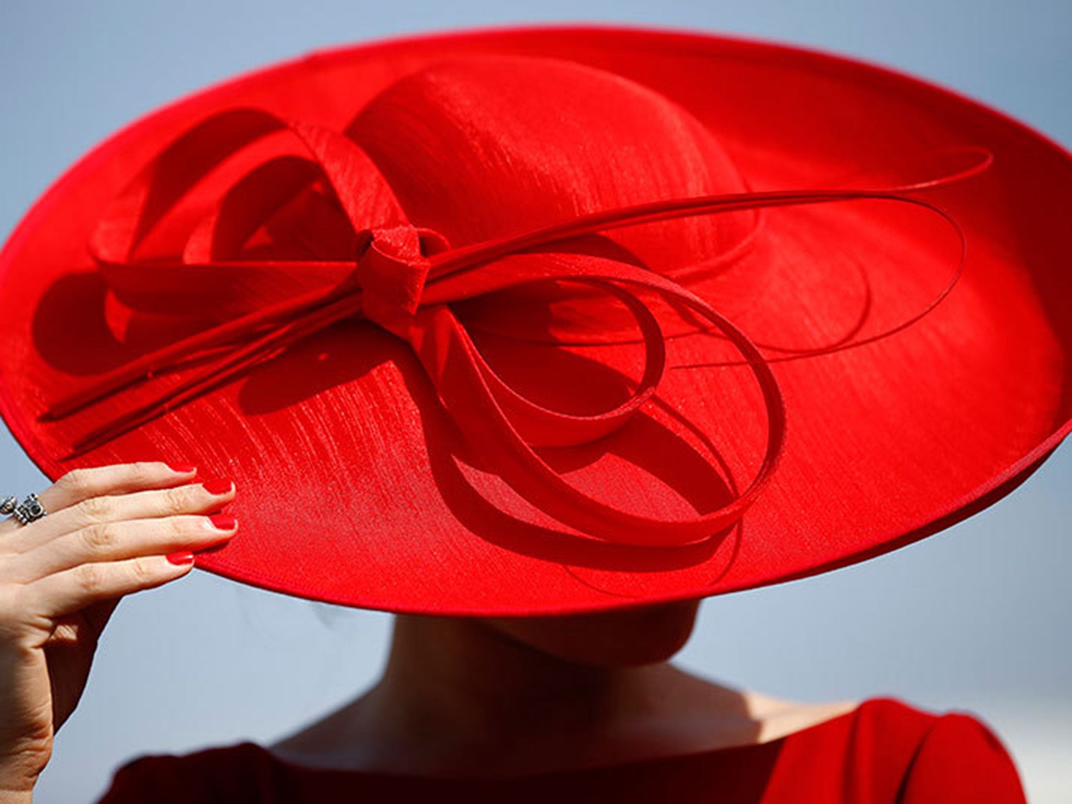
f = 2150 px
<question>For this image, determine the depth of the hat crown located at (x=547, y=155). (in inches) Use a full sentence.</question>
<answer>The hat crown located at (x=547, y=155) is at a depth of 35.9 inches.</answer>
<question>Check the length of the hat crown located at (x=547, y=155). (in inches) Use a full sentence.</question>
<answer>Lengthwise, the hat crown located at (x=547, y=155) comes in at around 6.8 inches.</answer>
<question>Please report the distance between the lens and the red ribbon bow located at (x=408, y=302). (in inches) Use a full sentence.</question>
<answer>Measured from the camera, the red ribbon bow located at (x=408, y=302) is 34.6 inches away.</answer>
